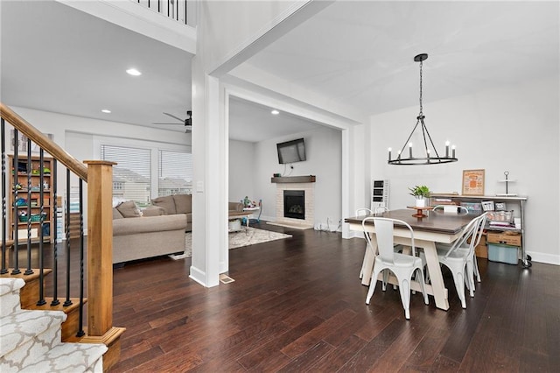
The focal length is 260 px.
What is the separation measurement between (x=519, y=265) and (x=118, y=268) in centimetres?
556

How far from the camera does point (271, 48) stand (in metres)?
2.97

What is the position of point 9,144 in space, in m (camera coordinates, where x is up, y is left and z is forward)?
(0.76, 4.92, 4.67)

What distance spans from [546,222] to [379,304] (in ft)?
10.6

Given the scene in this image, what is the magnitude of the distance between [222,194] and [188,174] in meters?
4.59

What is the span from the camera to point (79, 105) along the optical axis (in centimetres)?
479

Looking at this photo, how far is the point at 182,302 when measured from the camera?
8.18ft

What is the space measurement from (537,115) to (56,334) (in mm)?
5902

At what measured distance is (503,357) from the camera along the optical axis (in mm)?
1685

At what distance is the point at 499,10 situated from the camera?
2320 mm

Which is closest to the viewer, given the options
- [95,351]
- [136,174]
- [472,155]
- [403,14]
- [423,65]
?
[95,351]

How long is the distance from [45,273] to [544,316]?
4012mm

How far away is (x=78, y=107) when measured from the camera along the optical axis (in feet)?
16.0

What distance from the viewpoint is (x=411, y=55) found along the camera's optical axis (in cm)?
309

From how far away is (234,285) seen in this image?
2928 mm

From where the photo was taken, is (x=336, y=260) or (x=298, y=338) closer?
(x=298, y=338)

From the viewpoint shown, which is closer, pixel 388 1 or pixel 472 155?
pixel 388 1

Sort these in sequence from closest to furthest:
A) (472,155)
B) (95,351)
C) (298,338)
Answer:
(95,351) → (298,338) → (472,155)

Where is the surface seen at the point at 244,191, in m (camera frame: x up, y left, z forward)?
(-0.16, 1.18, 8.55)

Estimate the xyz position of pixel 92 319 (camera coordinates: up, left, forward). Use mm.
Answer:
(-814, 1152, 1578)

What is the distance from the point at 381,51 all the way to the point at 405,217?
1968 mm

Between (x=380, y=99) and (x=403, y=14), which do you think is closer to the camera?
(x=403, y=14)

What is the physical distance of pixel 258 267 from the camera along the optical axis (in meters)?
3.53
